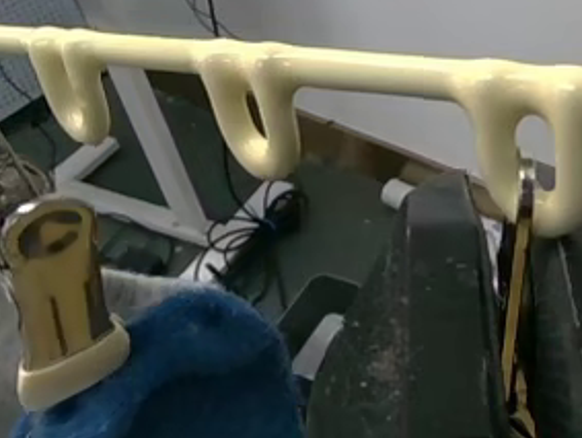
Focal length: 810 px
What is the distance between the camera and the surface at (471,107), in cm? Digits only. 8.3
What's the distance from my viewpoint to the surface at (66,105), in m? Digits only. 0.118
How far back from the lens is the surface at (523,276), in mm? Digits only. 81
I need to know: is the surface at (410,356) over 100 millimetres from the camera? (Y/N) N
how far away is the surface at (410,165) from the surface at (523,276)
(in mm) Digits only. 1273
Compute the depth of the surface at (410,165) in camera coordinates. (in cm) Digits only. 133.8
